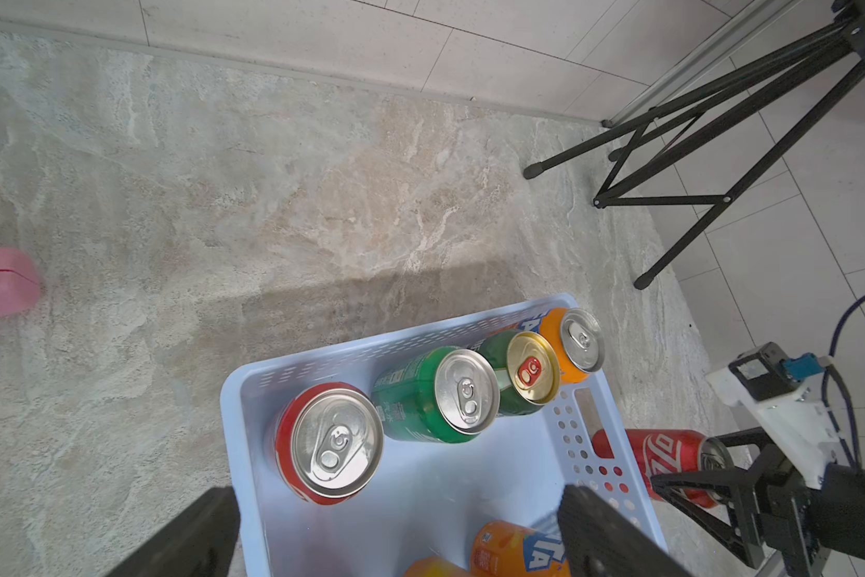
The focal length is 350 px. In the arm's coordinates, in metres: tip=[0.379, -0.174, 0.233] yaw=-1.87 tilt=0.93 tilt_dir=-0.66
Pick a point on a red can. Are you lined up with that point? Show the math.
Red can: pixel (329, 442)
Where the gripper would land if it went straight down: (316, 474)
Gap right in the image ≈ 0.006 m
Gap up in the image ≈ 0.015 m
Image right, in the arm's axes = (cos(yaw), sin(yaw)) = (cos(-1.87), sin(-1.87)) = (-0.295, -0.956)
Image up, in the arm's axes = (-sin(yaw), cos(yaw)) = (0.956, -0.295)
Move = gap right × image right + gap up × image up = 0.006 × (-0.295, -0.956) + 0.015 × (0.956, -0.295) = (0.013, -0.010) m
Goal = tip + move = (0.379, -0.174) + (0.013, -0.010) = (0.392, -0.184) m
Length of the move = √(0.013² + (-0.010)²) = 0.016 m
Lined up (within 0.02 m)? 0.016 < 0.02, so yes
